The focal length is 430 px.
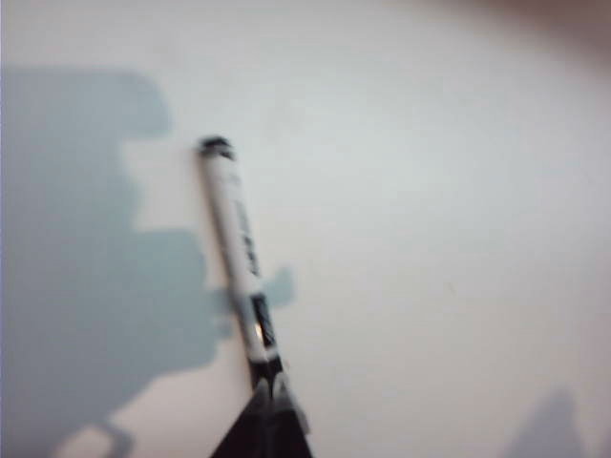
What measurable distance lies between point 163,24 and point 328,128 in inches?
3.88

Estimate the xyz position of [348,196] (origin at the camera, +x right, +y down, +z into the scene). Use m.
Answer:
(0.020, -0.020, 0.251)

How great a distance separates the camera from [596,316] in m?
0.335

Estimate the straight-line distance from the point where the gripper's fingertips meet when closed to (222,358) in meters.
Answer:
0.130

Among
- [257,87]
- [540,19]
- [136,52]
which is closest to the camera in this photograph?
[136,52]

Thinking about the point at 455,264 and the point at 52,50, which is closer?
the point at 52,50

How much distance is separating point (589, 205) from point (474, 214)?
0.389ft

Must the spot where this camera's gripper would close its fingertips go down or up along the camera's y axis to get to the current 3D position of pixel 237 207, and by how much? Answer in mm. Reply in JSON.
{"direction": "up", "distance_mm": 49}

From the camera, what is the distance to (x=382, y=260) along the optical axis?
0.847 feet

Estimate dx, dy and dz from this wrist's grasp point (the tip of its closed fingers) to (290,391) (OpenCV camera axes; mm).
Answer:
(-3, 48, 135)

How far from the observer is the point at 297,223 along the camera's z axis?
237mm

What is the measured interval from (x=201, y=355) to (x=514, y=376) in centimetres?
21.2

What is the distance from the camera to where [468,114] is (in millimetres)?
292

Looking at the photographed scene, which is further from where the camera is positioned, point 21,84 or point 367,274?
point 367,274

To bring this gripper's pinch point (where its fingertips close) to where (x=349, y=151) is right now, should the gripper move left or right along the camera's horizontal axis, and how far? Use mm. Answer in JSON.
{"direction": "right", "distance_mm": 30}

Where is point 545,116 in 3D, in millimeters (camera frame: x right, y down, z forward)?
(172, -84, 323)

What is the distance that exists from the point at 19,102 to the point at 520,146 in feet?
0.987

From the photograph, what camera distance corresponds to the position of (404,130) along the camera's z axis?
0.885ft

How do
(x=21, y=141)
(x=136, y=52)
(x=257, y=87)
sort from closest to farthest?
1. (x=21, y=141)
2. (x=136, y=52)
3. (x=257, y=87)

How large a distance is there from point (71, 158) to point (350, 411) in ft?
0.631

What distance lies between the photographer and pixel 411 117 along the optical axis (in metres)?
0.272

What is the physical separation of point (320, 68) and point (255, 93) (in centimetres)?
4.3

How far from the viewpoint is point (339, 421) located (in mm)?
241

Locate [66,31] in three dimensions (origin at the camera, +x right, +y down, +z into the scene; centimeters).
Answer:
(-11.1, -8.9, 19.5)

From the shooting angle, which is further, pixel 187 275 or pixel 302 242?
pixel 302 242

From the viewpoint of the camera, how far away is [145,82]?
208mm

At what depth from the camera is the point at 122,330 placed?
199 millimetres
